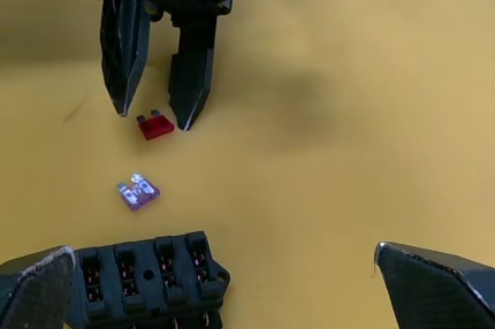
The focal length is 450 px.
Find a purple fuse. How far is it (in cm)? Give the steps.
Pixel: (142, 191)
Edge pixels: (125, 199), (150, 183)
Apparent size = sqrt((150 - 125)^2 + (199 - 183)^2) = 30 px
Physical size: about 1.7 cm
Distance = focal length * physical size / apparent size = 450 * 1.7 / 30 = 25.5 cm
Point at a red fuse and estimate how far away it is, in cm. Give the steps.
Pixel: (154, 127)
Edge pixels: (140, 130), (167, 119)
Apparent size = sqrt((167 - 140)^2 + (130 - 119)^2) = 29 px
Physical size: about 1.8 cm
Distance = focal length * physical size / apparent size = 450 * 1.8 / 29 = 27.9 cm
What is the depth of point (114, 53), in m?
0.242
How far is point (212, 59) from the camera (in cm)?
27.8
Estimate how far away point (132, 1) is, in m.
0.237
